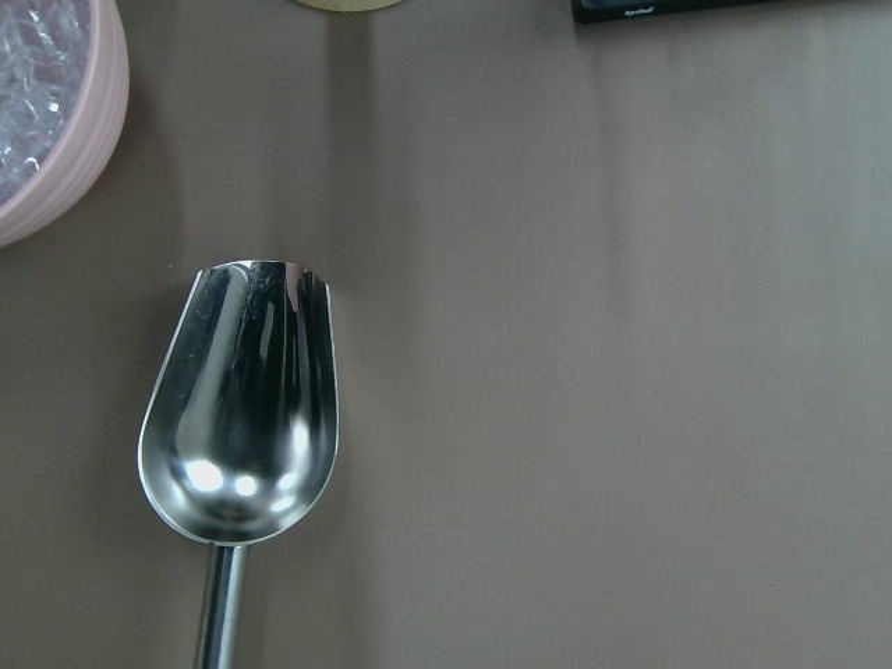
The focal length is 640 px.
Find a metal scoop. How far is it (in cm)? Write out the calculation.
Location: (240, 425)
Edges: (141, 431), (321, 491)
Span in the image = √((321 - 141)² + (491 - 431)²) = 190 px
Physical span ≈ 9.4 cm
Distance = focal length · physical span / span in the image = 640 · 9.4 / 190 = 31.7 cm
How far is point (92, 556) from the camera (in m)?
0.358
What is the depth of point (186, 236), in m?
0.362
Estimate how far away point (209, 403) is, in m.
0.333
